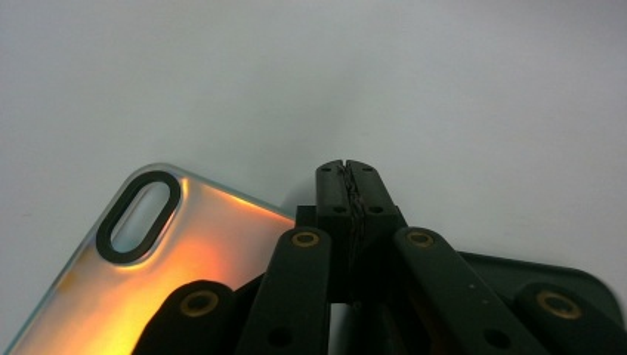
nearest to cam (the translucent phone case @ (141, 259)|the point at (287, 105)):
The translucent phone case @ (141, 259).
